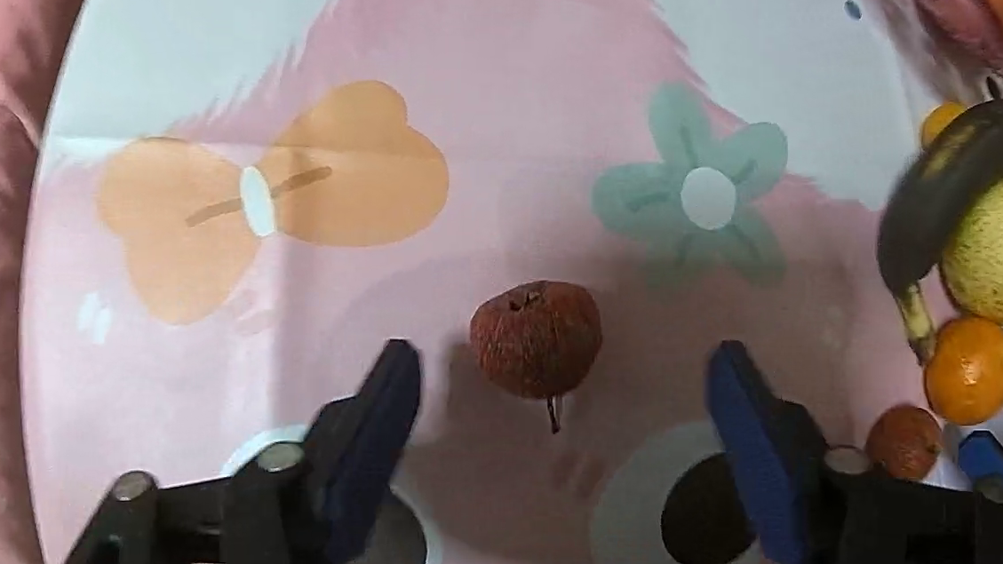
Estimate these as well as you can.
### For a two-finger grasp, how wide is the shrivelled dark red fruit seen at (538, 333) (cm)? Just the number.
3.2

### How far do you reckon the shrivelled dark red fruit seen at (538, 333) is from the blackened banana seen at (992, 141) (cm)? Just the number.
18.2

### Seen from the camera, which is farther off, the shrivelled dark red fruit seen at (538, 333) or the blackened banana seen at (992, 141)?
blackened banana

